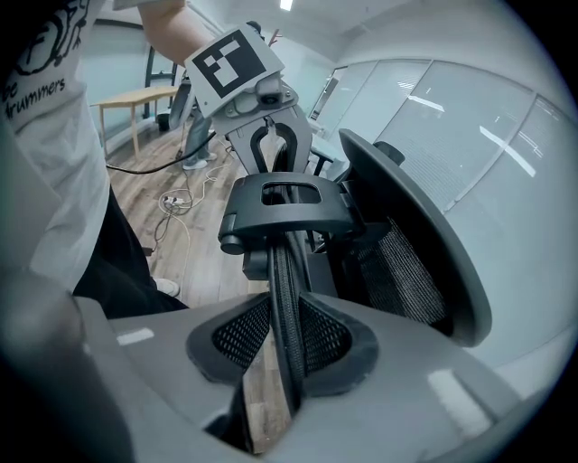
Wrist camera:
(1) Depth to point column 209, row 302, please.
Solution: about 82.6 centimetres
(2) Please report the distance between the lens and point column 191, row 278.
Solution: about 85.9 centimetres
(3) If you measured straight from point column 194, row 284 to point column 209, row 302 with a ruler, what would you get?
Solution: about 16.9 centimetres
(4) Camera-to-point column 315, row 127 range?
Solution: about 245.3 centimetres
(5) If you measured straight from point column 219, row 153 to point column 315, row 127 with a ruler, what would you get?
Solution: about 199.7 centimetres
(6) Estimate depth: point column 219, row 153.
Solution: about 183.4 centimetres
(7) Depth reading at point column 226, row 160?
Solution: about 179.8 centimetres
